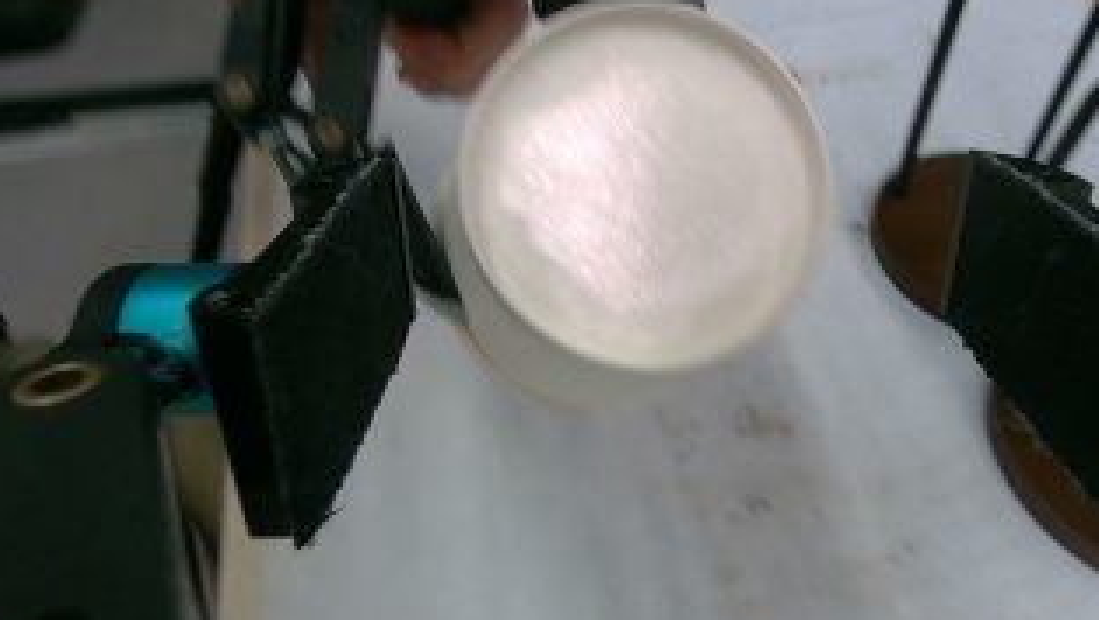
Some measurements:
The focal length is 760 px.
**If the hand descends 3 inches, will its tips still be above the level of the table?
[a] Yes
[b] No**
a

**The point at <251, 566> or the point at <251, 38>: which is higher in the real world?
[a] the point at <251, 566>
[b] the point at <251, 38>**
b

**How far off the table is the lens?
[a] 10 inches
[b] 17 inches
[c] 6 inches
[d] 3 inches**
a

